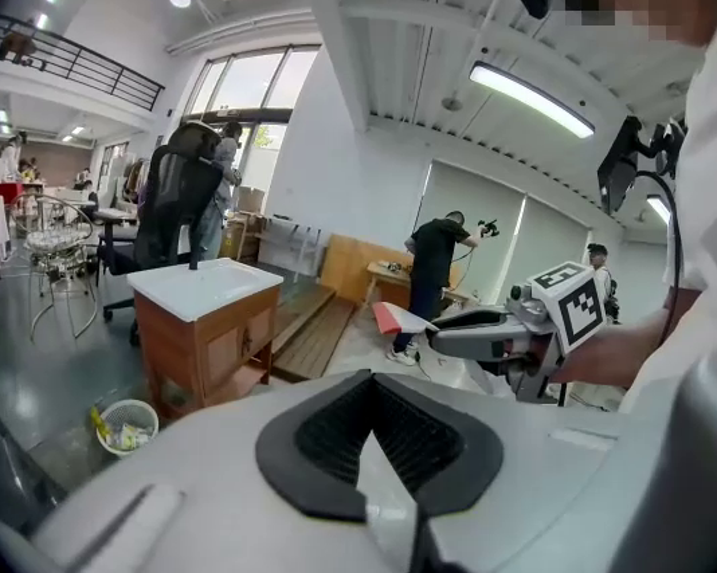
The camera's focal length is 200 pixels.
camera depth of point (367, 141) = 2.6 m
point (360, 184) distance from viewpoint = 2.8 m
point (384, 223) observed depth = 2.9 m
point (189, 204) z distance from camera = 0.9 m
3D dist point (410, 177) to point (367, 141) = 0.9 m
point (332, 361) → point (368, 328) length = 0.9 m
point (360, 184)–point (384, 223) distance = 0.7 m
